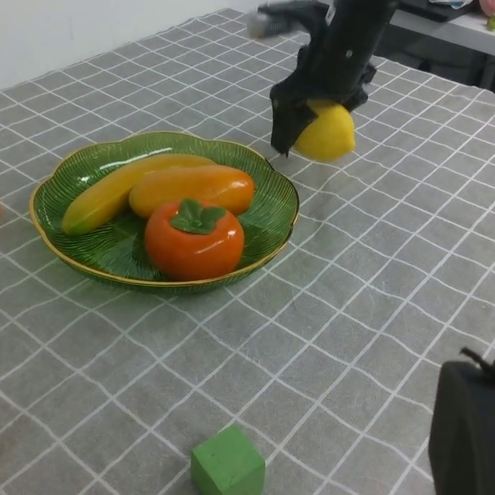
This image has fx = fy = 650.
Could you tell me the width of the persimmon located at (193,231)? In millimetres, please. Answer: 85 millimetres
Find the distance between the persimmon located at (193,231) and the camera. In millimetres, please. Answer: 537 millimetres
